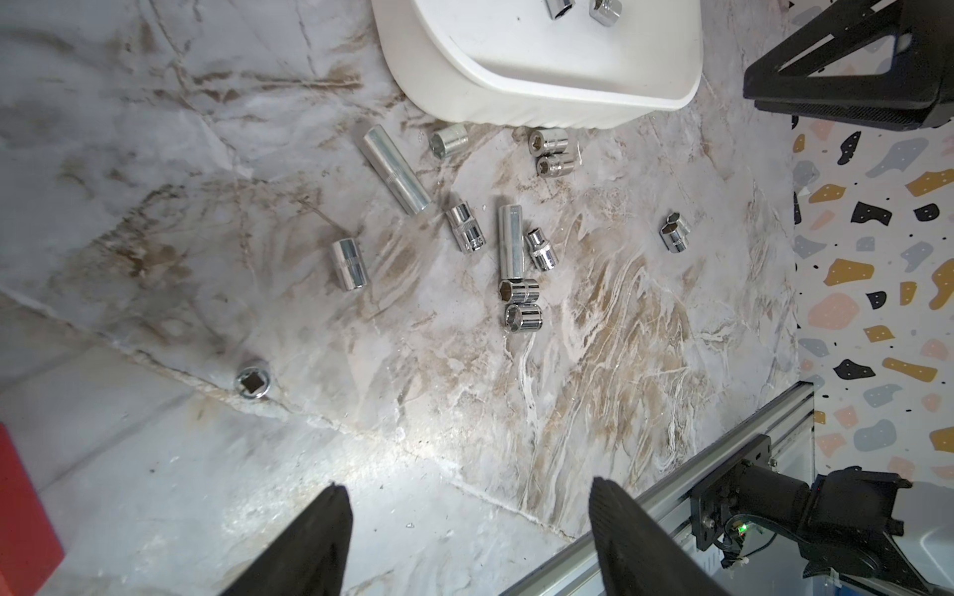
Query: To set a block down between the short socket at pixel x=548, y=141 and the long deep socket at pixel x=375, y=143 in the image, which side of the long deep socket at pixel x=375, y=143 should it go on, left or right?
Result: right
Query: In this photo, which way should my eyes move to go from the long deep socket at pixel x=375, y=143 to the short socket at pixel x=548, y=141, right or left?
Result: right
